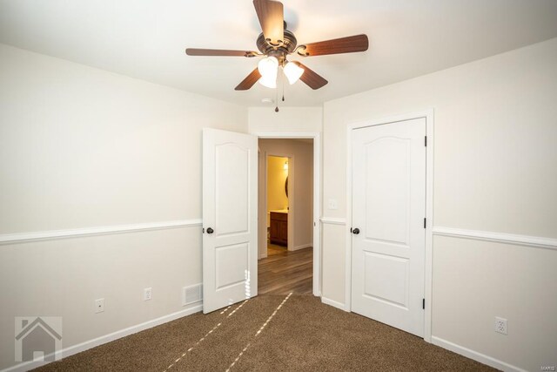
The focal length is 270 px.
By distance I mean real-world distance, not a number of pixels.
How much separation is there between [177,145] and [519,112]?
307cm

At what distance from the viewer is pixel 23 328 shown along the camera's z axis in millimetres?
2037

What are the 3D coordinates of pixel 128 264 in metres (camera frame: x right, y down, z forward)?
(-1.44, 0.75, 2.56)

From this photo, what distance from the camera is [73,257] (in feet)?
7.43

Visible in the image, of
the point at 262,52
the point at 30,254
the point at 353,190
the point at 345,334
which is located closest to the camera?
the point at 262,52

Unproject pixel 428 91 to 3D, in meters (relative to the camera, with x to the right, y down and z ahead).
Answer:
(1.40, -0.88, 2.48)

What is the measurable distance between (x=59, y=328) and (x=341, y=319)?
8.50 feet

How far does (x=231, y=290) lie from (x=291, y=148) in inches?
137

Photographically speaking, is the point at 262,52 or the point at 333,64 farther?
the point at 333,64

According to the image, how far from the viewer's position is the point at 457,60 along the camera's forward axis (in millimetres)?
2205

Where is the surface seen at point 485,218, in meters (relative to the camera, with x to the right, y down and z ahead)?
(1.69, 0.26, 2.18)

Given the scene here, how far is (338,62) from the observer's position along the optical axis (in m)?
2.23

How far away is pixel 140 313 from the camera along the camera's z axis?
8.65ft

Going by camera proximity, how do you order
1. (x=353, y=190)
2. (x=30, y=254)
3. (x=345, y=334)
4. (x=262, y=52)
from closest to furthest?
(x=262, y=52)
(x=30, y=254)
(x=345, y=334)
(x=353, y=190)

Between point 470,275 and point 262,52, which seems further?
point 470,275

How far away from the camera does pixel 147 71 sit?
2432mm

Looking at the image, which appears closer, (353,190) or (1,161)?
(1,161)

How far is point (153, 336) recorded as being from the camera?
2.53m

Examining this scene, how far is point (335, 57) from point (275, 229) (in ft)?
15.7

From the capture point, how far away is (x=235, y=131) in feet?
11.0

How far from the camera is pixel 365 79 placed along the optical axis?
2602 mm

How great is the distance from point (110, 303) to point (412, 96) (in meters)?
3.46

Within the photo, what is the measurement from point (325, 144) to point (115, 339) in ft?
9.79
